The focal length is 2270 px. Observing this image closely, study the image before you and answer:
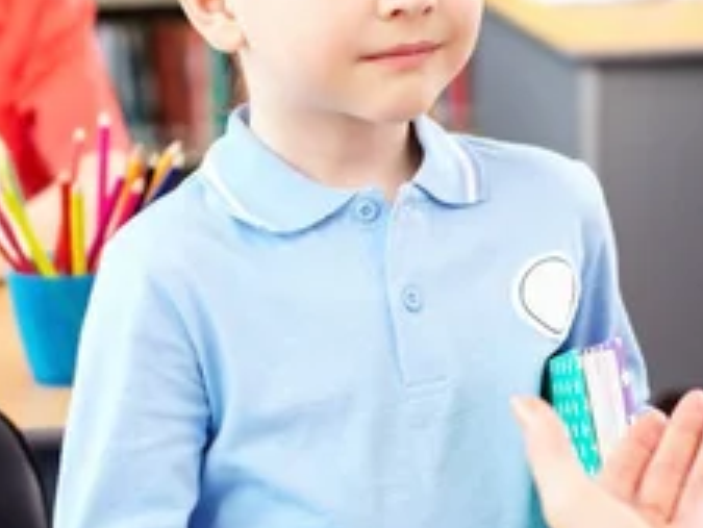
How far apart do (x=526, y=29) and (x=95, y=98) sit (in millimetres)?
1373

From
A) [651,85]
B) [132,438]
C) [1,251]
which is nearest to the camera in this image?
[132,438]

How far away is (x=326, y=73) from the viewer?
136 centimetres

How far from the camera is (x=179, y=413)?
132 centimetres

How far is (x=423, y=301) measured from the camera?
1.37 m

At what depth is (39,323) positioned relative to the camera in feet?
6.03

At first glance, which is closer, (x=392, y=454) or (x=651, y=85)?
(x=392, y=454)

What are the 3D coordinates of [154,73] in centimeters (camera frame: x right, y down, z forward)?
(-46, -45, 532)

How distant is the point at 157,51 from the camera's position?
5.31m

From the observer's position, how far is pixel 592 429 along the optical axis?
4.18 ft

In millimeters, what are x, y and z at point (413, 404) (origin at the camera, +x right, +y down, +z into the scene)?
(37, 83, 1345)

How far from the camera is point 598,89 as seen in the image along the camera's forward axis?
3432 millimetres

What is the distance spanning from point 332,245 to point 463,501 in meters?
0.17

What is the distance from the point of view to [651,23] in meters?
3.56

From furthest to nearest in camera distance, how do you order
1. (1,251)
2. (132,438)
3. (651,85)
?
(651,85)
(1,251)
(132,438)

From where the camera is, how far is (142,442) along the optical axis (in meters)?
1.30

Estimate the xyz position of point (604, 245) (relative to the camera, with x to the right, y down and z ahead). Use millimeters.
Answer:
(163, -12, 1463)

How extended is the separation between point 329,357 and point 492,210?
15cm

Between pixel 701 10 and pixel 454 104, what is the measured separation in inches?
61.2

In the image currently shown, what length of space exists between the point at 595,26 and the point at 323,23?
225 cm

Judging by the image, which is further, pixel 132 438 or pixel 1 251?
pixel 1 251

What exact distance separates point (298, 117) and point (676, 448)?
0.45 metres

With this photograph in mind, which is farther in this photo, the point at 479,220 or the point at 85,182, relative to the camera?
the point at 85,182
